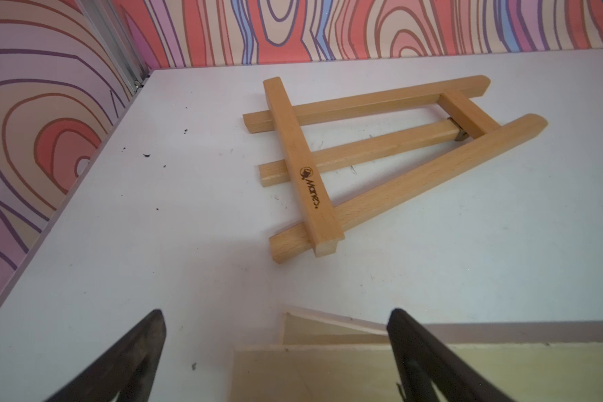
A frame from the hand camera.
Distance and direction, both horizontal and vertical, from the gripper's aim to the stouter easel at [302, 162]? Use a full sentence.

The sideways and vertical offset from the gripper's axis to the stouter easel at [302, 162] is 2.1 cm to the right and 2.4 cm up.

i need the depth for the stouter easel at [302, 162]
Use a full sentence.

In this image, the depth of the stouter easel at [302, 162] is roughly 19.1 cm.

